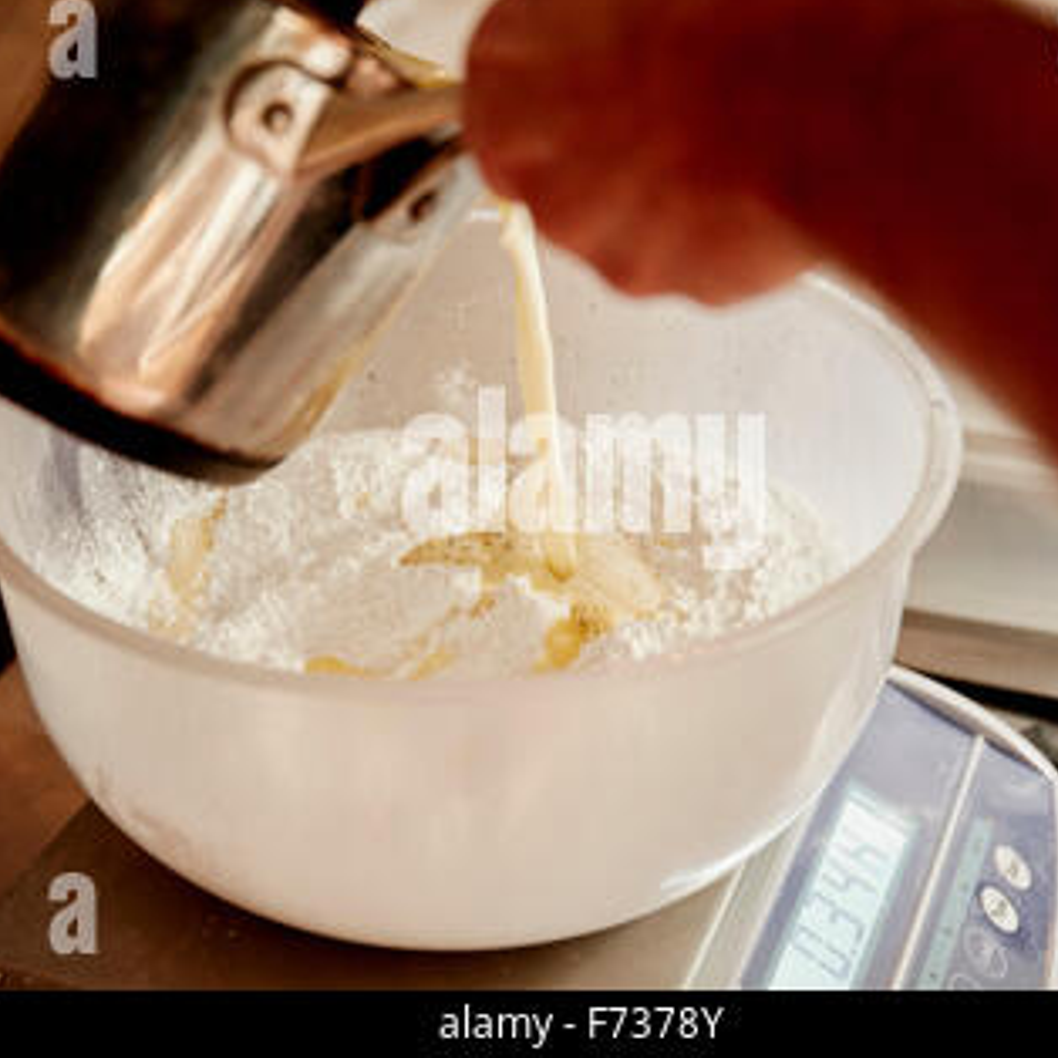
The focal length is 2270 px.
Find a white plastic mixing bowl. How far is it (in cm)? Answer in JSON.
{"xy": [544, 742], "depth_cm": 56.6}
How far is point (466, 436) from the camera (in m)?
0.78
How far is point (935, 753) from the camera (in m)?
0.72
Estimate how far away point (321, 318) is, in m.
0.56
